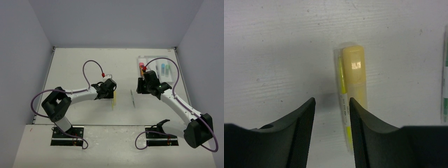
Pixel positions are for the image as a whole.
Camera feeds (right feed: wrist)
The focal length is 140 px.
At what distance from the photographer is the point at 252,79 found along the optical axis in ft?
0.496

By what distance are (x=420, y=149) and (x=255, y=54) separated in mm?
163

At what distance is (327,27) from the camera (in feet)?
0.487

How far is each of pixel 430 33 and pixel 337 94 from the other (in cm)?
14.1

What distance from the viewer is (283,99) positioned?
0.538ft

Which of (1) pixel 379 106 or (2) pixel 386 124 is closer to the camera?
(2) pixel 386 124

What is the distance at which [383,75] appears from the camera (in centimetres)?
17.7

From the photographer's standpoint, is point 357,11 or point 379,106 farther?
point 379,106

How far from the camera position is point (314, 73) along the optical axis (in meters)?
0.161

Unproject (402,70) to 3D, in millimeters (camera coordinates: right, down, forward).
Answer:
(85, -20, 179)

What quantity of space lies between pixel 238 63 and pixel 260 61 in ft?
0.074

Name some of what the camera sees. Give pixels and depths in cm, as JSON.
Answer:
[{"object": "stubby yellow marker", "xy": [354, 75], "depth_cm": 15.4}, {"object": "thin yellow pen", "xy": [343, 91], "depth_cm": 16.3}]

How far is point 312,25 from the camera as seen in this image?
0.145 metres

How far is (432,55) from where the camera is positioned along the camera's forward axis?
181 mm

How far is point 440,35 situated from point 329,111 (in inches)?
6.85

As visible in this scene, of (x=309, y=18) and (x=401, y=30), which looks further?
(x=401, y=30)

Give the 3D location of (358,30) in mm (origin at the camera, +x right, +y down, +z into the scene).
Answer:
(23, -62, 155)

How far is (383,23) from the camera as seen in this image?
157mm
